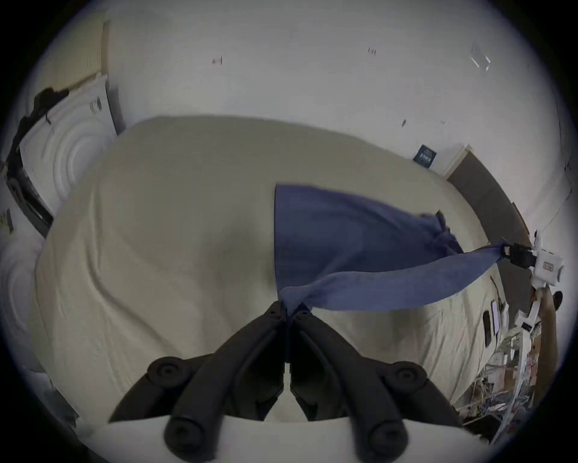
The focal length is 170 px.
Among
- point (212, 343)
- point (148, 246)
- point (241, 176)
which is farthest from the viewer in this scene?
point (241, 176)

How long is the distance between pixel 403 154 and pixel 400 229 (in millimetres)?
833

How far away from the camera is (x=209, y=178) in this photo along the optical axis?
35.3 cm

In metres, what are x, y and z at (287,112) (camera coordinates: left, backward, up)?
(0.009, -0.687, 0.573)

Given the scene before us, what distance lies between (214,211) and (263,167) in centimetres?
18.2

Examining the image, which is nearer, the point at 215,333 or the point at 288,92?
the point at 215,333

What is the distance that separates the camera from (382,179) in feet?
1.74

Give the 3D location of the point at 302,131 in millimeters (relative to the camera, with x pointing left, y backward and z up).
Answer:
(-54, -627, 415)

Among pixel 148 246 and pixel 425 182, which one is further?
pixel 425 182

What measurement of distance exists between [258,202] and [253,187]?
0.154 ft

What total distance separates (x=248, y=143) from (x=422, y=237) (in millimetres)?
565

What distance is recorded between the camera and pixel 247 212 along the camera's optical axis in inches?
12.59

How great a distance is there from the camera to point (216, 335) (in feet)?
0.64

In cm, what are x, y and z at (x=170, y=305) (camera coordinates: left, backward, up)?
(17.5, -19.7, -10.8)

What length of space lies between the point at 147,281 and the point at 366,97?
102.1 cm

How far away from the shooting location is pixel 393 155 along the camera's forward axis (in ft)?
2.47

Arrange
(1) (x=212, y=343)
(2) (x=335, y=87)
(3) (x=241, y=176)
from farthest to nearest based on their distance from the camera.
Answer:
1. (2) (x=335, y=87)
2. (3) (x=241, y=176)
3. (1) (x=212, y=343)

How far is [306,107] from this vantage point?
0.66m

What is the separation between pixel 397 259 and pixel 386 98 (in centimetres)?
81.2

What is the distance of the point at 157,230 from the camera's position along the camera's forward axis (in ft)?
0.84

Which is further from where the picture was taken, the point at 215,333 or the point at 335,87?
the point at 335,87

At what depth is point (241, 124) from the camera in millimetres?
576

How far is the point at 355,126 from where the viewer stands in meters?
0.73
